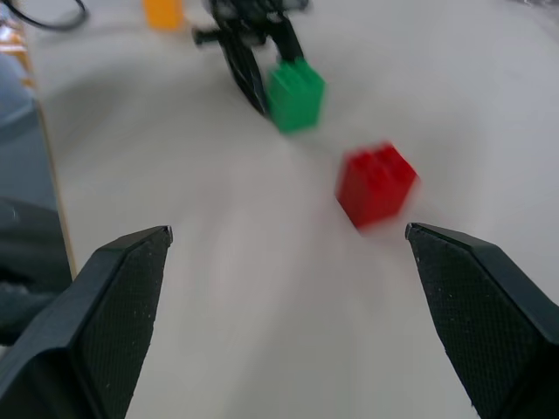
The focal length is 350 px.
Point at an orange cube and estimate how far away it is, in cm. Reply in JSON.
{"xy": [162, 13], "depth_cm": 33.5}
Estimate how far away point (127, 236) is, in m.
0.086
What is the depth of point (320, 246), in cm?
20.4
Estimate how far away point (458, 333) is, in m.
0.076
